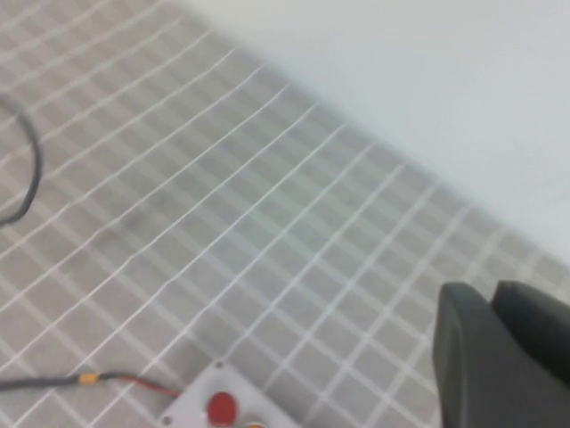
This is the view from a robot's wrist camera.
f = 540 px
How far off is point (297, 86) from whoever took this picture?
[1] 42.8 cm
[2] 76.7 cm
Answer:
2
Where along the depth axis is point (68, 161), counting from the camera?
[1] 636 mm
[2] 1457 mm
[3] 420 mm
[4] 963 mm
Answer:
1
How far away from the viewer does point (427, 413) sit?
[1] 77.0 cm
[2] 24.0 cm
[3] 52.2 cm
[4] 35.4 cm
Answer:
3
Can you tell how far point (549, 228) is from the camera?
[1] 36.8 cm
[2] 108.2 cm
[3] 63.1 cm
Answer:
3
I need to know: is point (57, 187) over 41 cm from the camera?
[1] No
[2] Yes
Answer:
2
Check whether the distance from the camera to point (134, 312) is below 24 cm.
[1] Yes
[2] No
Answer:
2
